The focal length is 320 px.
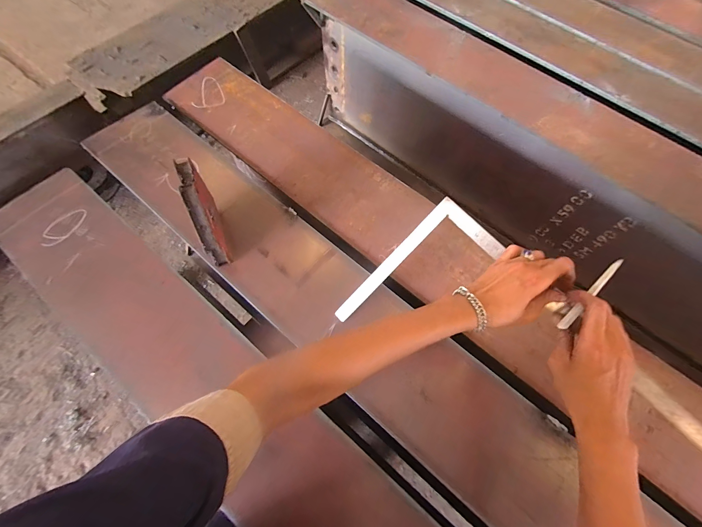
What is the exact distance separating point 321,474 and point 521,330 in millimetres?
422

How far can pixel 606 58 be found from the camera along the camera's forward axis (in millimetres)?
820

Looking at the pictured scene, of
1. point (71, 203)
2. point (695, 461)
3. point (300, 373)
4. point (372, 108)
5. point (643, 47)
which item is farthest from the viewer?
point (372, 108)

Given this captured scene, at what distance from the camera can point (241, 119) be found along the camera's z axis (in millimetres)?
742

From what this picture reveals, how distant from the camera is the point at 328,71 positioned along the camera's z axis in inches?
47.56

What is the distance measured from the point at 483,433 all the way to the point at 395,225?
392mm

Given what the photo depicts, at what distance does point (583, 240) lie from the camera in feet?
3.195

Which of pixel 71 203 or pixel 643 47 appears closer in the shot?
pixel 71 203

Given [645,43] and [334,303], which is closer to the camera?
[334,303]

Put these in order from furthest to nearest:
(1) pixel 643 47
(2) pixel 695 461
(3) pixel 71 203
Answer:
(1) pixel 643 47 → (3) pixel 71 203 → (2) pixel 695 461

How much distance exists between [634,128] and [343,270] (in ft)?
2.445

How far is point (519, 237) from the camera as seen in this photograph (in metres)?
1.128

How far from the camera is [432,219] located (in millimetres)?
471

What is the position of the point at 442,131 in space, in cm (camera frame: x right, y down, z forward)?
(33.2, -47.6, 114.1)

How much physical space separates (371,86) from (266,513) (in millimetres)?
1177

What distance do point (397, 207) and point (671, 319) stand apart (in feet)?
4.127

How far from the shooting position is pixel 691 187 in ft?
2.174

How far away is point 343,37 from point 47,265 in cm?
101.4

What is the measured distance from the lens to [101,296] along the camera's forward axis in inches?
23.48

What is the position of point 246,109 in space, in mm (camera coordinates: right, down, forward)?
(-248, -368, 753)

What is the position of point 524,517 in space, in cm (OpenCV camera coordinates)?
(24.5, 35.8, 44.6)

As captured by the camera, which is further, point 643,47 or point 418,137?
point 418,137

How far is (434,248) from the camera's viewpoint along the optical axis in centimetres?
61.2
